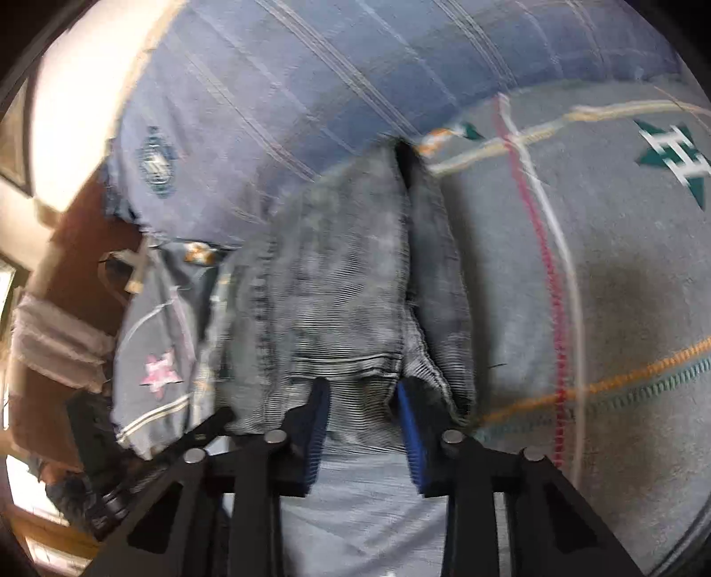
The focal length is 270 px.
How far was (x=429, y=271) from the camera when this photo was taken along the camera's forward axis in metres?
0.143

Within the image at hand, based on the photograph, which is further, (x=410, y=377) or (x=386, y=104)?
(x=386, y=104)

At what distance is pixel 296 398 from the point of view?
147 mm

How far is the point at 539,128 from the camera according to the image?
0.531ft

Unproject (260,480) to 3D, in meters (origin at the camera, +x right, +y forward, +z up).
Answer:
(-0.025, 0.057, -0.043)

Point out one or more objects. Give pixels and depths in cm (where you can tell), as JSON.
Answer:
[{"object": "wooden headboard", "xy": [66, 275]}, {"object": "pants", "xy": [337, 302], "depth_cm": 15.8}]

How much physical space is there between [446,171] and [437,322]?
0.160 meters

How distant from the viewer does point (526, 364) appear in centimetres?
12.1

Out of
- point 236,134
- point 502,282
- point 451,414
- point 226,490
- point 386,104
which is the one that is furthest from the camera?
point 236,134

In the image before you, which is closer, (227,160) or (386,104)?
(386,104)

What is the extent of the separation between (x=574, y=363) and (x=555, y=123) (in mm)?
211

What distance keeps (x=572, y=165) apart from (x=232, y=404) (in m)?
0.318

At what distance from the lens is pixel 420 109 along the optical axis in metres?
0.271

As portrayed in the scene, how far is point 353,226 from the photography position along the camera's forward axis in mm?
165

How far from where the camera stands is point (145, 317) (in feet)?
1.538

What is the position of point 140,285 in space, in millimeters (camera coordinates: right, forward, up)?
(-563, 532, 68)

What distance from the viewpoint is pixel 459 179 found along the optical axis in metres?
0.199

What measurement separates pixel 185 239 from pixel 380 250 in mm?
581
